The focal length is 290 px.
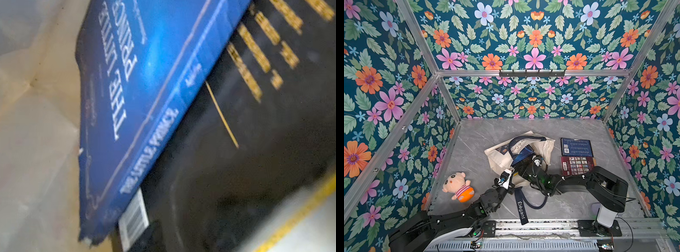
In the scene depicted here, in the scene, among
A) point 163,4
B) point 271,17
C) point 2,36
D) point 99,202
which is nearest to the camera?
point 271,17

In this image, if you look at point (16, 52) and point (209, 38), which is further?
point (16, 52)

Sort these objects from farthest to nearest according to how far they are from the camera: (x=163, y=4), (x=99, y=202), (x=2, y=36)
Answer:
(x=2, y=36)
(x=99, y=202)
(x=163, y=4)

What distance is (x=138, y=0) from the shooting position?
14.5 centimetres

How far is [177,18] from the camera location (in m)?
0.111

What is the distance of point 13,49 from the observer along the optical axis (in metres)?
0.212

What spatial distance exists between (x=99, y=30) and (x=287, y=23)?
139mm

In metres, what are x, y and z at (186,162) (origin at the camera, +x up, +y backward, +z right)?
(-0.013, -0.125, 0.009)

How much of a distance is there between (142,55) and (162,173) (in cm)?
5.0

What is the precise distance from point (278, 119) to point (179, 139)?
5.4cm

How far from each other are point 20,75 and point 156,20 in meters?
0.144

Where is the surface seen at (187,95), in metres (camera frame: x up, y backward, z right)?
(0.011, -0.112, 0.008)

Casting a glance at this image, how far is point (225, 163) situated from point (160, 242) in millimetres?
32

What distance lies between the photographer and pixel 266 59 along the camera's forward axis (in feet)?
0.287

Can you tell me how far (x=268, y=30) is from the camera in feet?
0.285

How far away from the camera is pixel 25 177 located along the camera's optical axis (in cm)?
18.8

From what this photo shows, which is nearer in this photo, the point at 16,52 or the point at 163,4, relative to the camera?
the point at 163,4

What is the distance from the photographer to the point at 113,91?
6.32 inches

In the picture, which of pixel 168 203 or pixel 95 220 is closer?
pixel 168 203

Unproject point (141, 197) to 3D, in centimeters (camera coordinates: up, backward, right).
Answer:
(-2.9, -14.8, -1.0)

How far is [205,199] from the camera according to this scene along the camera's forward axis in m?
0.112

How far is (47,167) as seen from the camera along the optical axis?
19.3 cm

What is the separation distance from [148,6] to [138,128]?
0.171ft
